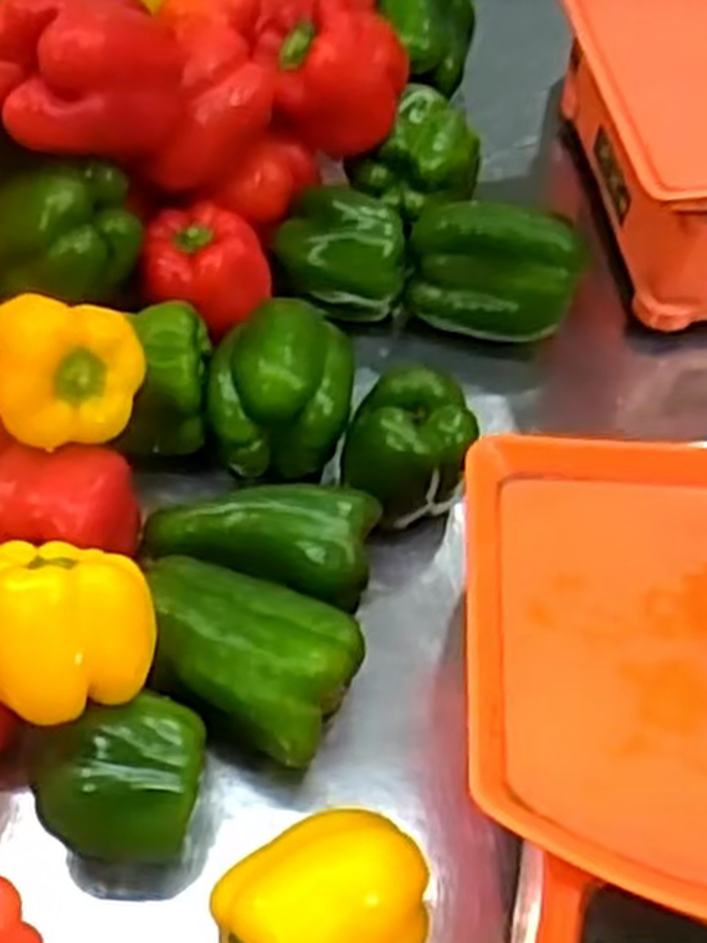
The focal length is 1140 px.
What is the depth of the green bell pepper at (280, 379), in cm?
66.9
